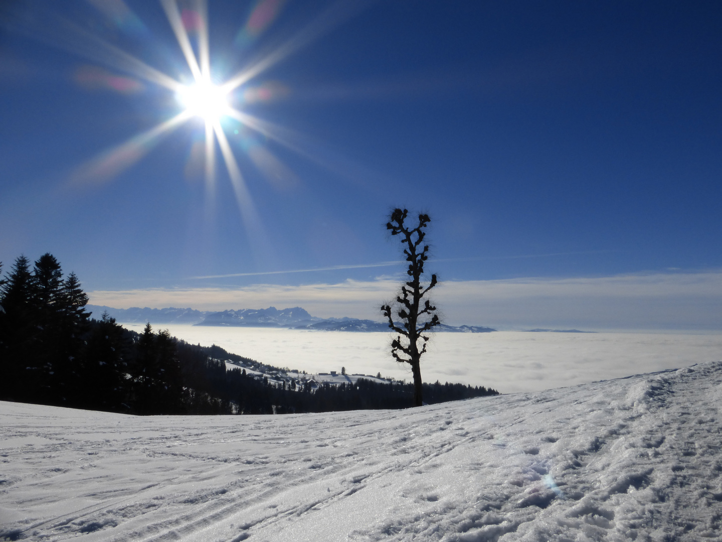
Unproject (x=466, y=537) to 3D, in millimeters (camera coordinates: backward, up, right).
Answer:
(-2652, -1998, 793)

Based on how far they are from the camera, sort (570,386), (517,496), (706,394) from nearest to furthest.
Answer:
(517,496), (706,394), (570,386)

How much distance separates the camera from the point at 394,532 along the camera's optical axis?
279 centimetres

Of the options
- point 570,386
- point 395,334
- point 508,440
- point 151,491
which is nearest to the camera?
point 151,491

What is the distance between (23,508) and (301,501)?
2707 mm

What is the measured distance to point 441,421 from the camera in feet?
23.9

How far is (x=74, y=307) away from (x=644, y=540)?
1903 inches

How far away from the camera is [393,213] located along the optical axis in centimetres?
1931

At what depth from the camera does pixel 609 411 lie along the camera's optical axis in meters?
5.73

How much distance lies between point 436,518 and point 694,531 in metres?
1.89

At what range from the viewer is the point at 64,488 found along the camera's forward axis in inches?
157

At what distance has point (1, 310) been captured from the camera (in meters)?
23.2

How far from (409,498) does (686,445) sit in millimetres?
3461

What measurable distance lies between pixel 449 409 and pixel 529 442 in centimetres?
441

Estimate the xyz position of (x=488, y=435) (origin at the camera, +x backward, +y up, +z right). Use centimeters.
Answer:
(-555, -258, 200)

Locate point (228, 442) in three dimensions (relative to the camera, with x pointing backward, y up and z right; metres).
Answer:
(-6.32, -3.07, -2.36)

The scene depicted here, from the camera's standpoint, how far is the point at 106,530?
3176 millimetres

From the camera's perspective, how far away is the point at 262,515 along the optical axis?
337 centimetres

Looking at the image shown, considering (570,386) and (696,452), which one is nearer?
(696,452)

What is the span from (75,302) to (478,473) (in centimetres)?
4765

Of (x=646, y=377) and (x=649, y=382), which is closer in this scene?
(x=649, y=382)

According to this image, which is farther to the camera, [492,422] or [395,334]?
[395,334]

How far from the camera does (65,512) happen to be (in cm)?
343
